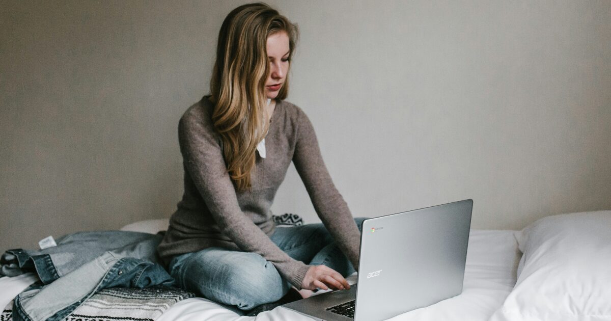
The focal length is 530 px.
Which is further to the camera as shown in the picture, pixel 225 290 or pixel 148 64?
pixel 148 64

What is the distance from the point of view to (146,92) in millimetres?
2174

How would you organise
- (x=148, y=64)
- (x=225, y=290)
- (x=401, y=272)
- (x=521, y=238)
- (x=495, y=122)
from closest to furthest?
(x=401, y=272) < (x=225, y=290) < (x=521, y=238) < (x=495, y=122) < (x=148, y=64)

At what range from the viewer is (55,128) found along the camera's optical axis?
2303 millimetres

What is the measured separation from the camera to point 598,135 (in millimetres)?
1681

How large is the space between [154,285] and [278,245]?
0.37 m

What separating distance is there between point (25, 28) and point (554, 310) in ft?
7.58

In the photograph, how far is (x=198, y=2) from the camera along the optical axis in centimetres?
207

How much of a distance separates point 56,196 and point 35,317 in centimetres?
140

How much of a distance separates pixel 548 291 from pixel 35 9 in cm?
227

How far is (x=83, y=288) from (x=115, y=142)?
1.18 metres

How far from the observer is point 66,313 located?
1078mm

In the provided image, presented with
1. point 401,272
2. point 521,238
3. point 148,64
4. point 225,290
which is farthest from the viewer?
point 148,64

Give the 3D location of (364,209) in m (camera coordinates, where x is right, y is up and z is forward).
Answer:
(0.22, -0.18, 1.95)

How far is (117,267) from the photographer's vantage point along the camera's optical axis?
1226 mm

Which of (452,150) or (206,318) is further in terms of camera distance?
(452,150)

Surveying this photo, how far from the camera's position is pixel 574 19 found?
5.44 feet

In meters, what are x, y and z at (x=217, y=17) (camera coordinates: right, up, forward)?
(-0.34, 0.55, 2.05)

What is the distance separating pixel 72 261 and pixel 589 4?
167cm

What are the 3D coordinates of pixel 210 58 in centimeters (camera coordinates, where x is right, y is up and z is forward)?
(-37, 40, 208)

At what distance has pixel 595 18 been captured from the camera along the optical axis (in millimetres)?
1642

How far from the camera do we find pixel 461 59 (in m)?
1.78
